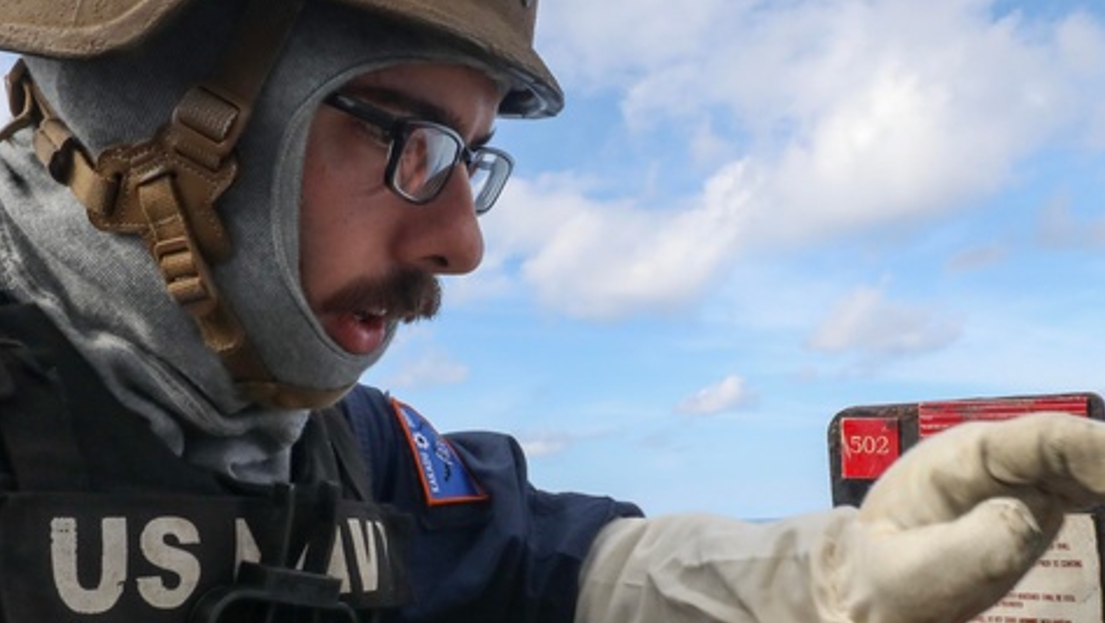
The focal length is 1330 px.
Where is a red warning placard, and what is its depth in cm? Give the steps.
Pixel: (996, 409)
Edges: (917, 418), (1092, 400)
Size in pixels = √((1092 - 917)² + (418 - 400)²) = 176 px
Real size ≈ 12.7 cm
Distance = focal length · real size / size in pixels = 1330 · 12.7 / 176 = 96.0 cm
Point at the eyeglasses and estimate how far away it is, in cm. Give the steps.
Pixel: (430, 155)
Edges: (327, 103), (502, 190)
Size in pixels = √((502 - 327)² + (190 - 103)²) = 195 px
Real size ≈ 9.8 cm
Distance = focal length · real size / size in pixels = 1330 · 9.8 / 195 = 66.8 cm
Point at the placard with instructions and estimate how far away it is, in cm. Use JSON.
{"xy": [1031, 617], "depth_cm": 98.0}
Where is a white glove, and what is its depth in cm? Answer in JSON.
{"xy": [870, 558], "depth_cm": 76.8}
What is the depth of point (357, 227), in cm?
65.0
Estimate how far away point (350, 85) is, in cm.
64.2
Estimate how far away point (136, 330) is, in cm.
63.4
